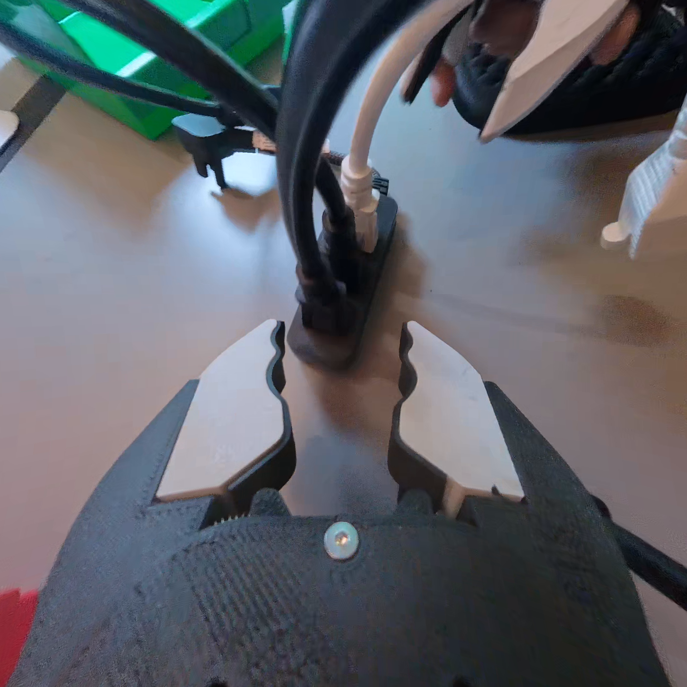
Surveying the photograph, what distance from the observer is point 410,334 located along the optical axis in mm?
115

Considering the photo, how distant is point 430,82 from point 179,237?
201 mm

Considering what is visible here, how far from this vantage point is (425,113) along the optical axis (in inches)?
9.75

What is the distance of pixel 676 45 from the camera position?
219 millimetres

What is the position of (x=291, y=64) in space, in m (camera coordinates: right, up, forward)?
(-0.008, 0.044, 0.046)

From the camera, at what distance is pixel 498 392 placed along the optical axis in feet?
0.287

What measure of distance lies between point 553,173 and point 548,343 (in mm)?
137

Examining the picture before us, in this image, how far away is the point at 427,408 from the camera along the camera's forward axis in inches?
3.21

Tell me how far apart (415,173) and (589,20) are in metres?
0.126

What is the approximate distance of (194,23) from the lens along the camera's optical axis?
0.227m

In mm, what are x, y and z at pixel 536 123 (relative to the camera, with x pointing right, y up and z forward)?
(151, 171, 225)

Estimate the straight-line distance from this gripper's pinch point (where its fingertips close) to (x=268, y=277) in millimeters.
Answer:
90

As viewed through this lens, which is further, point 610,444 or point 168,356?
point 168,356

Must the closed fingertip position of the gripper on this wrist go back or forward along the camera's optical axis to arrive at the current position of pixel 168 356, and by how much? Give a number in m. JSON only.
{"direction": "forward", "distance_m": 0.047}

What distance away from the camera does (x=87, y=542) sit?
52mm

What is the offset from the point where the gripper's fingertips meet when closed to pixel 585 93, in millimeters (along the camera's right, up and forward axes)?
(179, 175, 68)

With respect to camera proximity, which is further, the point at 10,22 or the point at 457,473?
the point at 10,22

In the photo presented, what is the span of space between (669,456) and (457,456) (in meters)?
0.165

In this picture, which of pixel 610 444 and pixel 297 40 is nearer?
pixel 297 40

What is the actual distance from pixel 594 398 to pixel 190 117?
1.031 ft

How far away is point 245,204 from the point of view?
0.230 meters

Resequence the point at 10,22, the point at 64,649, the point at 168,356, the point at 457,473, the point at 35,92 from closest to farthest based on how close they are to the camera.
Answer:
the point at 64,649
the point at 457,473
the point at 168,356
the point at 10,22
the point at 35,92

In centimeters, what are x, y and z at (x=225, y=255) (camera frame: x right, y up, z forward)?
(-8.8, 6.6, 21.5)

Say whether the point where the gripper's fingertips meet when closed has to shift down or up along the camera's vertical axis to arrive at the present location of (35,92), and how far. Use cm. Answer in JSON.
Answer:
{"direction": "up", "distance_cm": 25.6}

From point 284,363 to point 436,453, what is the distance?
12.9 centimetres

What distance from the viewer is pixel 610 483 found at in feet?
0.483

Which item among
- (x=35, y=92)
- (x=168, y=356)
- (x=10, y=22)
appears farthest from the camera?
(x=35, y=92)
